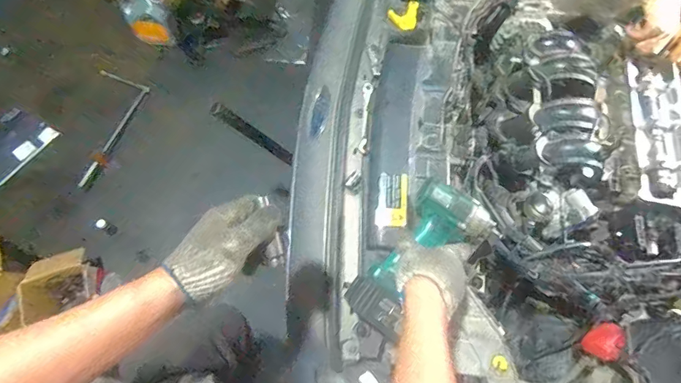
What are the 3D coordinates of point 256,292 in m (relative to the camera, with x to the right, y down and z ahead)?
(-0.317, 0.385, 1.619)

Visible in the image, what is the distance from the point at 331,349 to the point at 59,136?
63.85 inches

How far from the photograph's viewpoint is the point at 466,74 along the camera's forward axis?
82.1 centimetres

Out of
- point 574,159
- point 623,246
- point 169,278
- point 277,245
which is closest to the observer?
point 169,278

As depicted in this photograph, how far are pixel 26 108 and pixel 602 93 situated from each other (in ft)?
6.73

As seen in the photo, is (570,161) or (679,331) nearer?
(679,331)

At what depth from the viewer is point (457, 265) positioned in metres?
0.57

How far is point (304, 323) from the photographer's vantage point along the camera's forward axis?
0.74 m

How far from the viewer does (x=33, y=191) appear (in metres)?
1.69

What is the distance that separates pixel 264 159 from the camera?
1775mm

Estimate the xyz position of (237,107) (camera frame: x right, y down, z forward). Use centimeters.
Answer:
(-47.8, -38.7, 197.6)

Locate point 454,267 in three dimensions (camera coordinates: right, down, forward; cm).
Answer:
(15.0, 10.0, 56.2)

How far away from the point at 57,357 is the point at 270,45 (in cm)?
175.7

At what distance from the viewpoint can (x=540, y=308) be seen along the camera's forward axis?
1.01 m

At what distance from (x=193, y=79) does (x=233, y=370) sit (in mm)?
1404

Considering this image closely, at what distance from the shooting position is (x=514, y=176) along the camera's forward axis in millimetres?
921

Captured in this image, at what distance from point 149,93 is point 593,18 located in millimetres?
1678

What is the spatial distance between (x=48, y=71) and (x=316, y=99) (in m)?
1.71

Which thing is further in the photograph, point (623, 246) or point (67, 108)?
point (67, 108)

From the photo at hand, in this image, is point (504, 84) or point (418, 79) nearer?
point (418, 79)

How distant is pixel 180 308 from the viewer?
0.44 meters

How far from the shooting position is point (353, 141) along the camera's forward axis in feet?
2.52

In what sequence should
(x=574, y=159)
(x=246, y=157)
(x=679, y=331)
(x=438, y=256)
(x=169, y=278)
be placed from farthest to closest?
(x=246, y=157)
(x=574, y=159)
(x=679, y=331)
(x=438, y=256)
(x=169, y=278)
